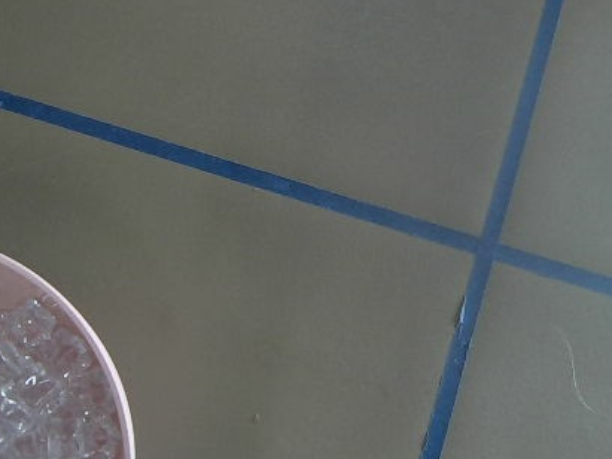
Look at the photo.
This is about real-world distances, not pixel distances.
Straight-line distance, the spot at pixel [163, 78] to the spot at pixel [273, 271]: 0.130 m.
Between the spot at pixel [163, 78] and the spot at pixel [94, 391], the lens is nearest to the spot at pixel [94, 391].
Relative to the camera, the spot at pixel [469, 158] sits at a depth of 0.396 m.
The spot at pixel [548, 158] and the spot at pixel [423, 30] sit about 0.104 m from each other.
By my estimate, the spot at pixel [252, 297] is 0.382 m from the camera.
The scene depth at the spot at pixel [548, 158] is 0.398 m.
